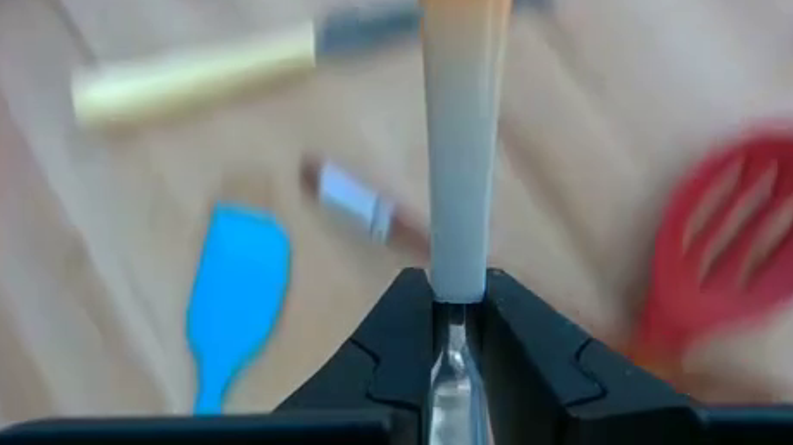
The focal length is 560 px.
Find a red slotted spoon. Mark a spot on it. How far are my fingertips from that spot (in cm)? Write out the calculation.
Where the fingertips would meet: at (465, 298), depth ≈ 10.9 cm
Red slotted spoon: at (742, 233), depth ≈ 21.2 cm
Ahead = object depth - fingertip depth = 21.2 - 10.9 = 10.3 cm
Right of the fingertips ≈ 11.6 cm
Down from the fingertips ≈ -0.6 cm
Total distance = √(ahead² + right² + down²) = √(10.3² + 11.6² + (-0.6)²) = 15.5 cm
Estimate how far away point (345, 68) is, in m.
0.25
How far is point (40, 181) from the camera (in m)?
0.26
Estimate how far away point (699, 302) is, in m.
0.20
